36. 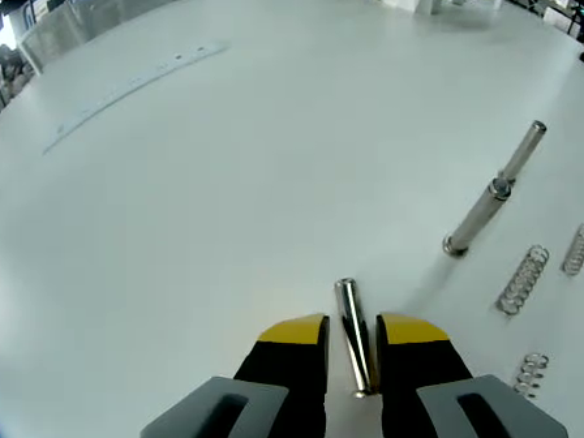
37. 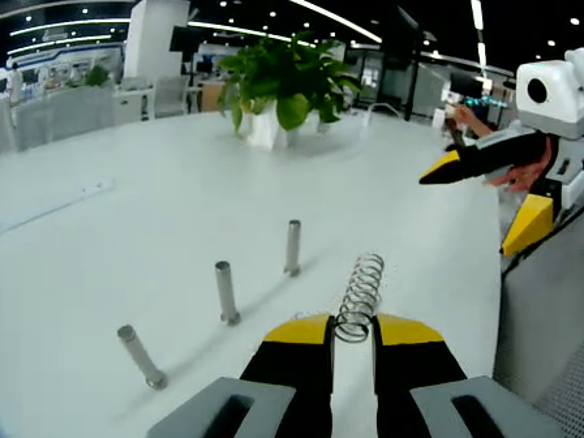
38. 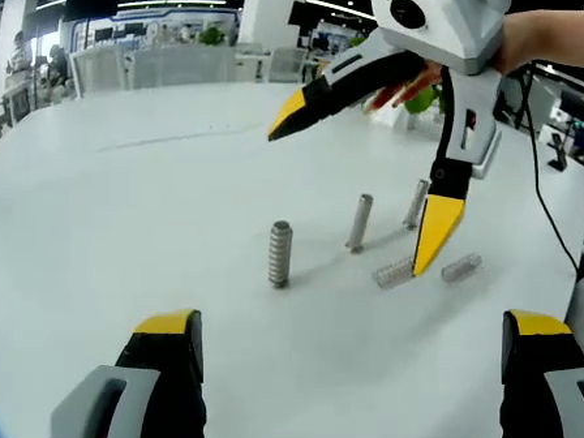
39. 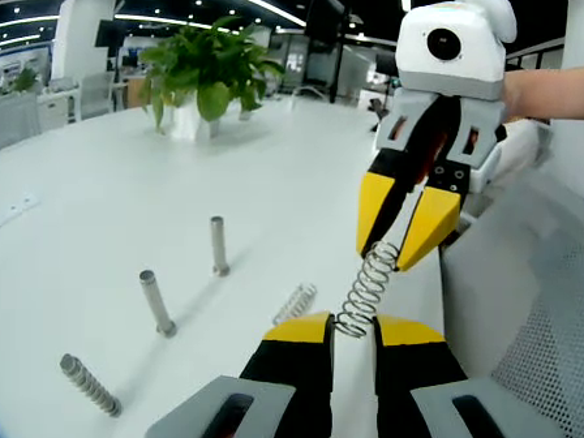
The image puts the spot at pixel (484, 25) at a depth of 0.105 m.
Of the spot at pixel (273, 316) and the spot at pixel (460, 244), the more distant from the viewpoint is the spot at pixel (460, 244).
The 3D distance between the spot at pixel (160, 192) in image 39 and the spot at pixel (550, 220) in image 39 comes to 0.487 m.
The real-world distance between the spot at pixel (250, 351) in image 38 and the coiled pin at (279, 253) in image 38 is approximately 0.071 m.
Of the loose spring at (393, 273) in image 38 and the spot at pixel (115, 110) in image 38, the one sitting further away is the spot at pixel (115, 110) in image 38.
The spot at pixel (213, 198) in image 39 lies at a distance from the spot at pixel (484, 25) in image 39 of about 0.374 m.
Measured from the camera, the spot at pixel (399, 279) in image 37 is 0.273 m away.
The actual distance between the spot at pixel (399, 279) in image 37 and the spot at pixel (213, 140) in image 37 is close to 0.631 m.
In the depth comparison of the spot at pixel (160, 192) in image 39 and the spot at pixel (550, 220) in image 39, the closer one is the spot at pixel (550, 220) in image 39.
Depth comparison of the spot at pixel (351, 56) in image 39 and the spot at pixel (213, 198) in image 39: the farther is the spot at pixel (351, 56) in image 39.
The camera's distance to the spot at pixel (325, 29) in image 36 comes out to 0.335 m.
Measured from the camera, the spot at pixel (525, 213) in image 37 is 0.130 m away.
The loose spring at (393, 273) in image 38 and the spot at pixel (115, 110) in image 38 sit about 0.773 m from each other.
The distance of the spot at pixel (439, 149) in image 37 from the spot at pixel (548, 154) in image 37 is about 0.844 m.
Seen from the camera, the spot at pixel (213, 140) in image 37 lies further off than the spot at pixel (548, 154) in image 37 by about 0.564 m.
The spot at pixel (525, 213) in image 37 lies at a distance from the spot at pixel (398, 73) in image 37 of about 5.551 m.
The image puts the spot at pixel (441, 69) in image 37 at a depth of 4.504 m.
